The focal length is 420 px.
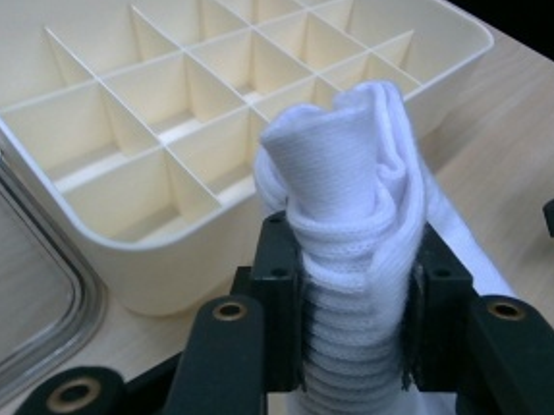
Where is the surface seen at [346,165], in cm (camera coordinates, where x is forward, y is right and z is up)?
(7.3, 1.2, 0.7)

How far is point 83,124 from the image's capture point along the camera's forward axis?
0.253 metres

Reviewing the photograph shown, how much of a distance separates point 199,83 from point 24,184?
0.386 ft

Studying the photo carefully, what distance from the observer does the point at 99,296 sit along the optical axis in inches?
8.37

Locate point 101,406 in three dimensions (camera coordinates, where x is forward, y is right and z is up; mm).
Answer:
(54, -22, -25)

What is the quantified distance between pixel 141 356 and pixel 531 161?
31.9 centimetres

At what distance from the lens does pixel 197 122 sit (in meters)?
0.298

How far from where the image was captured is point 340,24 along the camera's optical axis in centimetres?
35.3

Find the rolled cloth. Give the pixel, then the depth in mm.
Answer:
[354,273], 77 mm

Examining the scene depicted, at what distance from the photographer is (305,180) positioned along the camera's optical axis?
74 millimetres

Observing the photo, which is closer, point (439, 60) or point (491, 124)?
point (439, 60)

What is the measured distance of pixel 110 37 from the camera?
0.300 m

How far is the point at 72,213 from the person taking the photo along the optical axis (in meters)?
0.155

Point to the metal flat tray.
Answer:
(45, 302)

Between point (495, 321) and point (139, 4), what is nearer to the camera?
point (495, 321)

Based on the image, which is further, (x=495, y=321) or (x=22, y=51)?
(x=22, y=51)

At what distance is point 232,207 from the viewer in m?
0.164

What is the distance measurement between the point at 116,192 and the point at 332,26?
0.672ft

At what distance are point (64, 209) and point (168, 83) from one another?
14.7 centimetres
